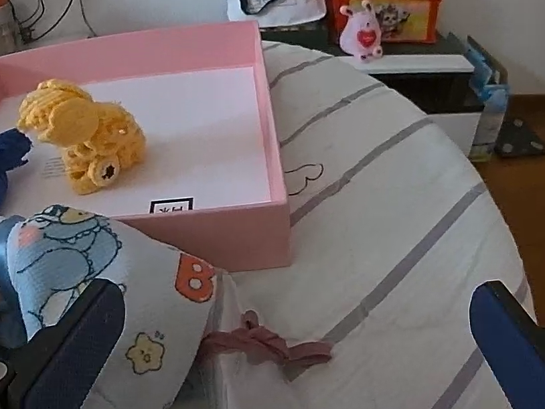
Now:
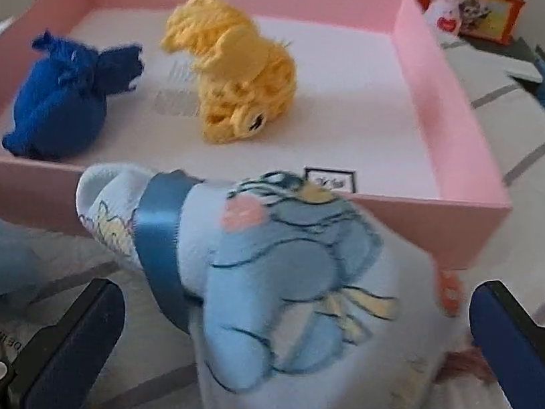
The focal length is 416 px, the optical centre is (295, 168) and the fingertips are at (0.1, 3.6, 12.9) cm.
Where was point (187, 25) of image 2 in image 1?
[32, 107]
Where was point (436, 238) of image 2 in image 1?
[244, 241]
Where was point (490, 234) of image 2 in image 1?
[292, 231]
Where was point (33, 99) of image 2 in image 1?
out of view
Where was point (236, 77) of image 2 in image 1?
[76, 140]
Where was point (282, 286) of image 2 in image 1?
[51, 280]
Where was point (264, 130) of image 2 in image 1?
[119, 177]
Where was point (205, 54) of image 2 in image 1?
[44, 128]
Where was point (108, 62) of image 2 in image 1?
out of view
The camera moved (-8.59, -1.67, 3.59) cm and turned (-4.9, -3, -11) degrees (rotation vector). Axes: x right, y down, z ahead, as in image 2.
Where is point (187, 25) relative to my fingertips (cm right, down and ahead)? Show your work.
Same point in image 1: (32, 107)
Lens distortion: too large to triangulate
Estimated depth ≈ 18.1 cm
Right of the camera ≈ -5.1 cm
Down from the camera ≈ -6.7 cm
From the fingertips = (right, down, depth) - fingertips = (-5.1, -6.7, 18.1) - (0.1, 3.6, 12.9) = (-5.2, -10.3, 5.2) cm
Would closing now pinch that exact spot? no
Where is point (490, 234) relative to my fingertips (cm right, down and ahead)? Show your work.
Same point in image 1: (292, 231)
Lens distortion: too large to triangulate
Estimated depth ≈ 16.9 cm
Right of the camera ≈ 8.7 cm
Down from the camera ≈ 3.0 cm
From the fingertips = (right, down, depth) - fingertips = (8.7, 3.0, 16.9) - (0.1, 3.6, 12.9) = (8.6, -0.6, 4.0) cm
Would closing now pinch that exact spot? no
